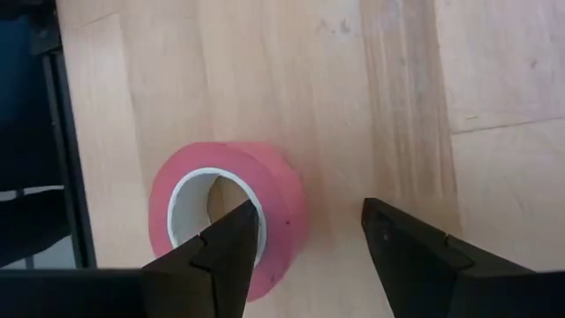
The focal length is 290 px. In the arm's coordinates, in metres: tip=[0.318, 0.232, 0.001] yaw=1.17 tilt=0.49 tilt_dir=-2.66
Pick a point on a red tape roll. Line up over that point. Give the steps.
Red tape roll: pixel (281, 201)
Spot straight below the gripper: (311, 209)
Error right in the picture ≈ -0.008 m
Error up in the picture ≈ 0.005 m
Picture right, in the arm's axes = (cos(yaw), sin(yaw)) = (cos(1.17), sin(1.17)) = (0.390, 0.921)
Picture up, in the arm's axes = (-sin(yaw), cos(yaw)) = (-0.921, 0.390)
Move = error right × picture right + error up × picture up = -0.008 × (0.390, 0.921) + 0.005 × (-0.921, 0.390) = (-0.008, -0.005) m
New position = tip + move = (0.318, 0.232) + (-0.008, -0.005) = (0.310, 0.227) m
Length of the move = √((-0.008)² + (-0.005)²) = 0.009 m
Lined up to begin with (within 0.02 m)? 0.009 < 0.02, so yes
